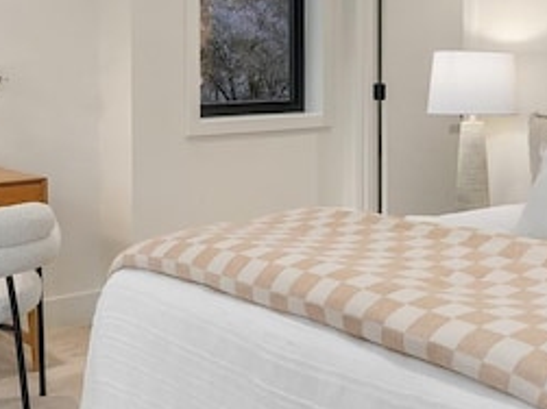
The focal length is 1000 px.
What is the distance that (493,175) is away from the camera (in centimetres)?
426

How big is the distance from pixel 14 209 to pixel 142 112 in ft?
4.57

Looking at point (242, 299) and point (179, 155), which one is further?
point (179, 155)

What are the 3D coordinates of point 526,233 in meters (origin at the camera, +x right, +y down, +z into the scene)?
(0.71, 0.08, 2.76)

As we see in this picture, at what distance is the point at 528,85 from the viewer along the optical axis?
4.07 metres

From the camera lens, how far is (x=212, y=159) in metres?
4.63

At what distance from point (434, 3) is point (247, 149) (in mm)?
1243

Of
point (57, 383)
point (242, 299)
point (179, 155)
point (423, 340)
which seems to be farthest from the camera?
point (179, 155)

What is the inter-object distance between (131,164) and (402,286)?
8.29 ft

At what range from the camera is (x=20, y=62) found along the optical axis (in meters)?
4.35

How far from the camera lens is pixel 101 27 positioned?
4511mm

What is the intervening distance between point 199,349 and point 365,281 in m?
0.46

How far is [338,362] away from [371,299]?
14cm

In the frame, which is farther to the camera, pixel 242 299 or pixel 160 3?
pixel 160 3

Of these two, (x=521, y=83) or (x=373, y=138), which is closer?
(x=521, y=83)

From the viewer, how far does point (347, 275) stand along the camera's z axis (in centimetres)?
211

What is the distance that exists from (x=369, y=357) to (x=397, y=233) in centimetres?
74

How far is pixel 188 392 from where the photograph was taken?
2.33 meters

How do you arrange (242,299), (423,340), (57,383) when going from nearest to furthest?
(423,340)
(242,299)
(57,383)

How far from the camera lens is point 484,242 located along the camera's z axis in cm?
245

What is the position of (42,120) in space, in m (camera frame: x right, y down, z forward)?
(-0.98, -0.36, 4.43)

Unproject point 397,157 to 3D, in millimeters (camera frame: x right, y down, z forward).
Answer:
(618, -232, 4951)

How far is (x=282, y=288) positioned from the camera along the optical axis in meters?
2.15
